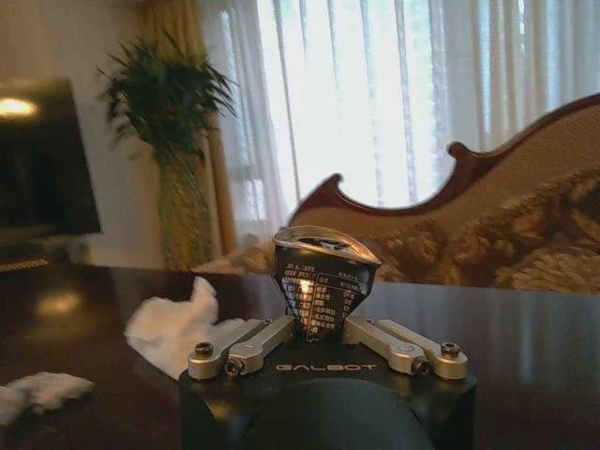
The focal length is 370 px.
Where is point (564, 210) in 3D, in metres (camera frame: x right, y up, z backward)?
(0.811, 0.053, -1.100)

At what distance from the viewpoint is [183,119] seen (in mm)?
1966

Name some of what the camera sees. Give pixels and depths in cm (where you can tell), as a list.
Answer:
- crumpled white tissue (179, 323): 29.0 cm
- dark crushed drink can (323, 276)
- tiny white paper scrap (37, 388): 25.7 cm

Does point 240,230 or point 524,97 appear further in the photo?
point 240,230

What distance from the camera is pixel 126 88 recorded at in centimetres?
192.9

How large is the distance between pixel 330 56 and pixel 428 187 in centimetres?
98.8

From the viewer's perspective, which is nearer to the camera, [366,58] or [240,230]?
[366,58]

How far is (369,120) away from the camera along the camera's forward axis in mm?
2183

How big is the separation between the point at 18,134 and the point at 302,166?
1.668 metres

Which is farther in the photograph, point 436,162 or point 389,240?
point 436,162

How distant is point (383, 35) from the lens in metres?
2.052

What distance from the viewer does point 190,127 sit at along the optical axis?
2.026 meters

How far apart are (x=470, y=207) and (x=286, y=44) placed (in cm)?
161.2

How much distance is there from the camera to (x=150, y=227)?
281.7cm

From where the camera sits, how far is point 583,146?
1211 millimetres

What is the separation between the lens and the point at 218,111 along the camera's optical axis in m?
2.240

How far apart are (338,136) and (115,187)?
1593 millimetres

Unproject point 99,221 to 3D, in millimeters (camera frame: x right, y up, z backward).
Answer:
(-1207, 39, -2229)
